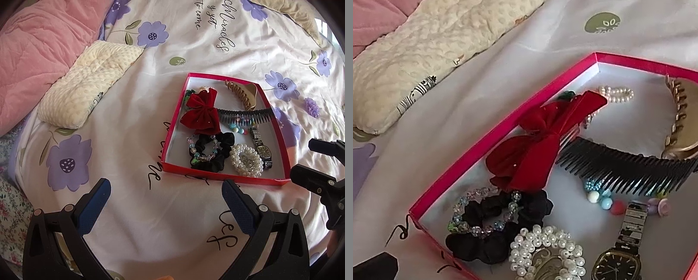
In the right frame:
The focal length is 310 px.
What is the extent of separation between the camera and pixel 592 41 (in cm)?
43.4

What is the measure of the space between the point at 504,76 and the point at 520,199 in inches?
9.37

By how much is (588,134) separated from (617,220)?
0.350 ft

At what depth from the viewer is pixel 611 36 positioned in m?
0.425

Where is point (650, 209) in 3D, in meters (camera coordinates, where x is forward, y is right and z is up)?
(0.207, 0.090, -0.049)

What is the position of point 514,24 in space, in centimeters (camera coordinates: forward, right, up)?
(56.4, -2.6, 22.1)

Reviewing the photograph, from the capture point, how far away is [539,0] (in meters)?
0.575

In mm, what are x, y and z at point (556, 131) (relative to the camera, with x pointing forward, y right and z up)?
(270, 26, 7)

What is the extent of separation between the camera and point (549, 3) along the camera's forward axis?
54.9 centimetres

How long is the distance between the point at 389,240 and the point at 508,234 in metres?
0.118

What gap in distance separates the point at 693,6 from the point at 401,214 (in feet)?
1.534

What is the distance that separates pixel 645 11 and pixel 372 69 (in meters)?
0.445

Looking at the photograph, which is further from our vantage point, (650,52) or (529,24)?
(529,24)

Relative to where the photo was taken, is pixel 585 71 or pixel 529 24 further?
pixel 529 24

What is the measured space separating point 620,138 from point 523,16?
0.384 meters

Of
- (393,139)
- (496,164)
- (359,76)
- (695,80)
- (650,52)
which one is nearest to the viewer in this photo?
(496,164)

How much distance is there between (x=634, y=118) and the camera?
0.299 metres

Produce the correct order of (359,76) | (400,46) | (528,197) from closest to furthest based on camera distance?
1. (528,197)
2. (359,76)
3. (400,46)

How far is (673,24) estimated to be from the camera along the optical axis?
386 mm

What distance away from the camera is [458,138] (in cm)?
35.6

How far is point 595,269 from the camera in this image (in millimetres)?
180

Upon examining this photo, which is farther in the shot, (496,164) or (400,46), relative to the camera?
(400,46)

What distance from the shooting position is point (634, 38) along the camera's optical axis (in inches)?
15.66
